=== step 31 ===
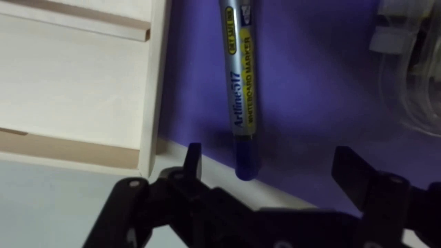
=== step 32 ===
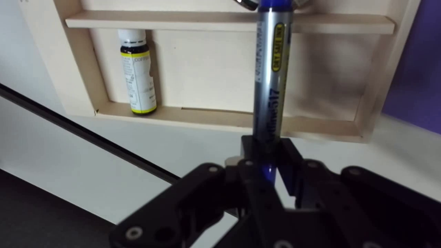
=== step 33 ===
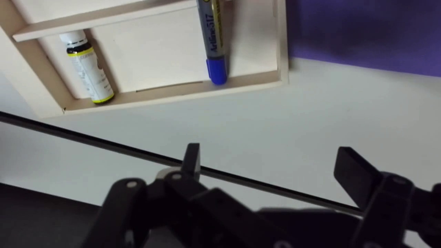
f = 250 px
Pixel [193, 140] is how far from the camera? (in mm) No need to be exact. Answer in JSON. {"answer_mm": 339}
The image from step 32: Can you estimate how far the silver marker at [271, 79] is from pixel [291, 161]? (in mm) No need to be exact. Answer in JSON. {"answer_mm": 47}
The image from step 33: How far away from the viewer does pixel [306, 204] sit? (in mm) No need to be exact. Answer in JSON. {"answer_mm": 404}
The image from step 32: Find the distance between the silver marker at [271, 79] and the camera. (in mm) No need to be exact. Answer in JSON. {"answer_mm": 144}
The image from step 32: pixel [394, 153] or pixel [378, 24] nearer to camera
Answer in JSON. {"answer": "pixel [378, 24]"}
